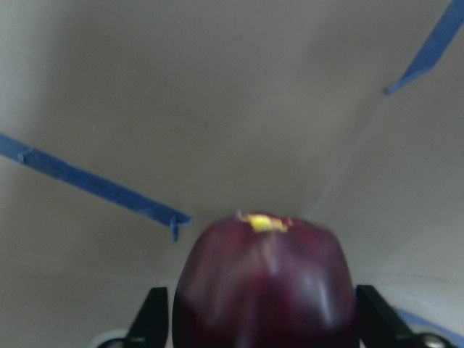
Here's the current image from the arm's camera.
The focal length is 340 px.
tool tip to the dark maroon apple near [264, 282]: 19 millimetres
